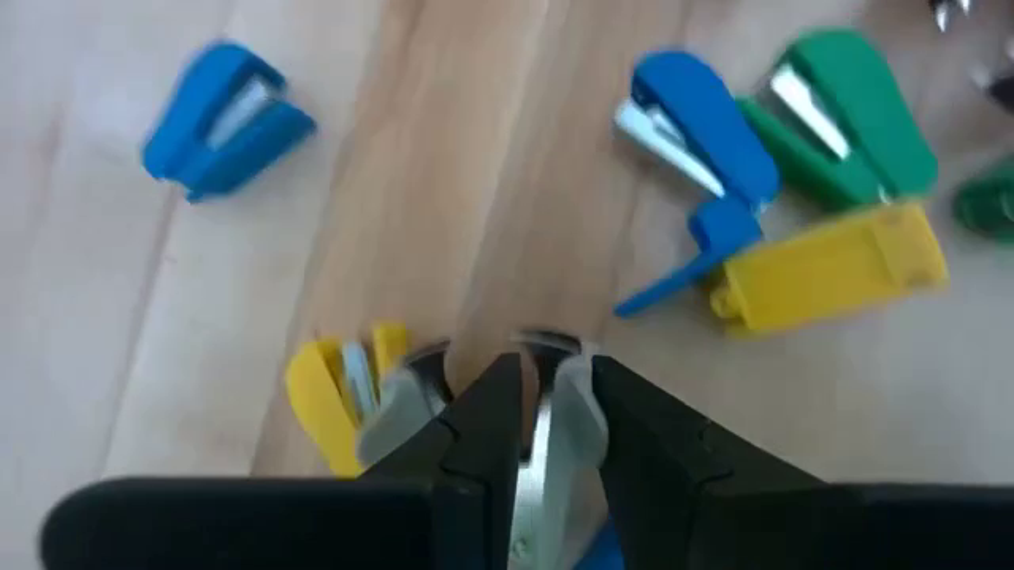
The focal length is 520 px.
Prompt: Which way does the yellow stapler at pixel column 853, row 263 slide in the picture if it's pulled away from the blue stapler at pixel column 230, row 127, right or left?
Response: right

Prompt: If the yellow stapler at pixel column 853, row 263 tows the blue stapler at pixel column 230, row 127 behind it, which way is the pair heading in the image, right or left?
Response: right

